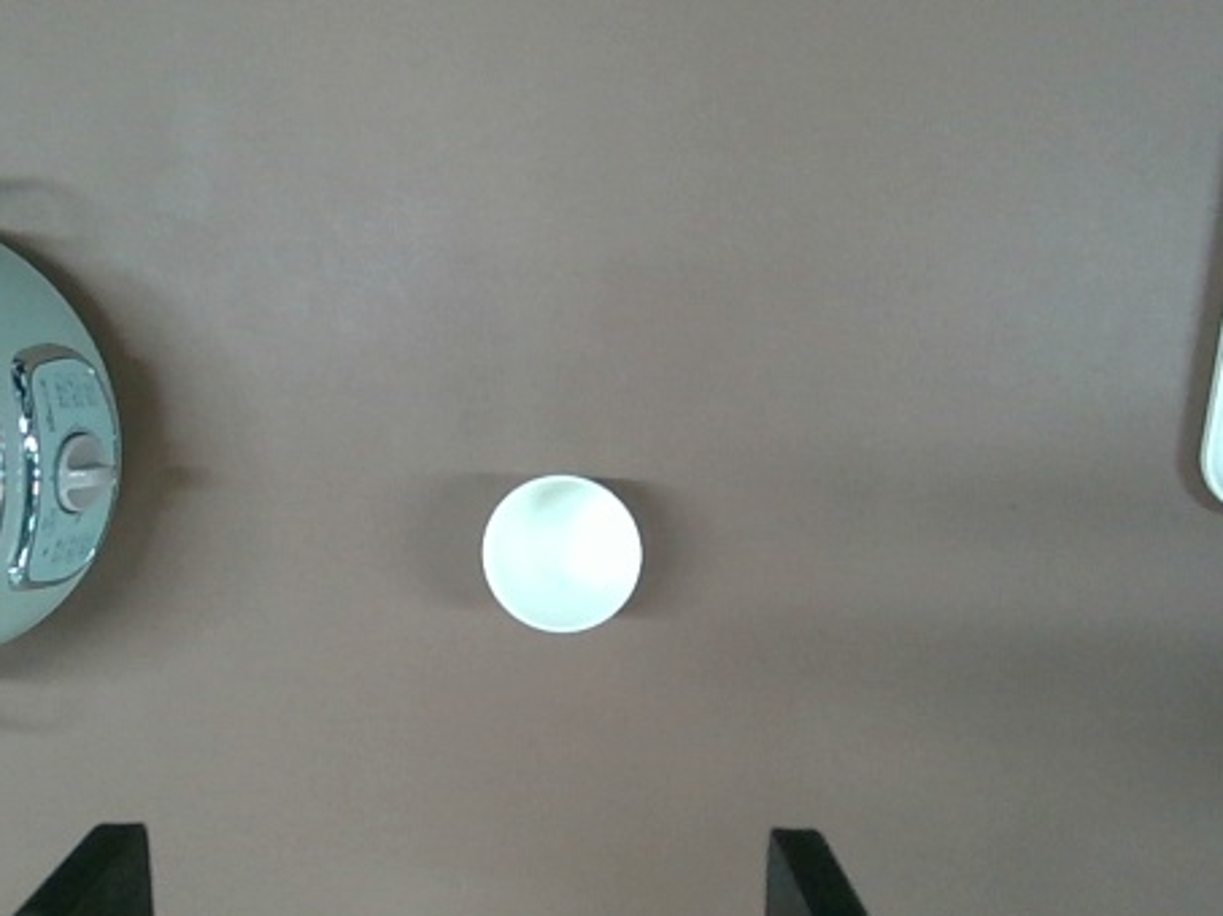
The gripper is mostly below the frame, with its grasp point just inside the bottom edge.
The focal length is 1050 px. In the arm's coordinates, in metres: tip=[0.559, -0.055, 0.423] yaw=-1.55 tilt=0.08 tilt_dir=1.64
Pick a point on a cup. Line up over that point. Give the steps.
Cup: at (560, 552)
Spot straight below the gripper: (561, 551)
Offset right in the picture ≈ 0.000 m
Offset up in the picture ≈ 0.000 m
Picture right, in the arm's axes = (cos(yaw), sin(yaw)) = (cos(-1.55), sin(-1.55)) = (0.021, -1.000)
Picture up, in the arm's axes = (-sin(yaw), cos(yaw)) = (1.000, 0.021)
Move = offset right * picture right + offset up * picture up = 0.000 * (0.021, -1.000) + 0.000 * (1.000, 0.021) = (0.000, 0.000) m
Goal = tip + move = (0.559, -0.055) + (0.000, 0.000) = (0.559, -0.055) m
Distance to move = sqrt(0.000^2 + 0.000^2) = 0.000 m
Already lined up (within 0.02 m)? 0.000 < 0.02, so yes
